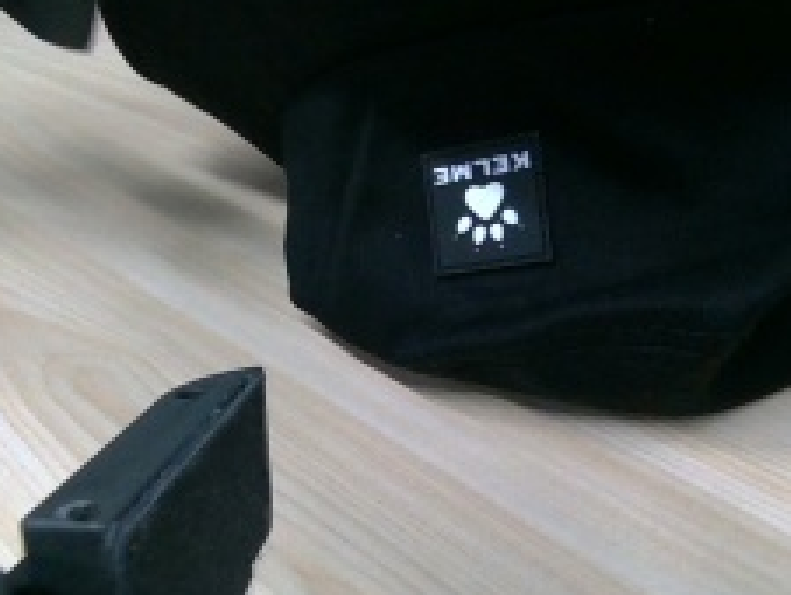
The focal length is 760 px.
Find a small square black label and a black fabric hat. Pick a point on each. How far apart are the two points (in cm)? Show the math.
Small square black label: at (481, 176), depth: about 18.8 cm
Black fabric hat: at (624, 141), depth: about 17.7 cm
Offset in the image plane: about 3.4 cm
Depth offset = 18.8 - 17.7 = 1.1 cm
Distance = sqrt(offset in the image plane^2 + depth offset^2) = sqrt(3.4^2 + 1.1^2) = 3.6 cm
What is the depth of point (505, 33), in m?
0.180
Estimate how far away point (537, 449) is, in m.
0.185
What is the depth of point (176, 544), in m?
0.071
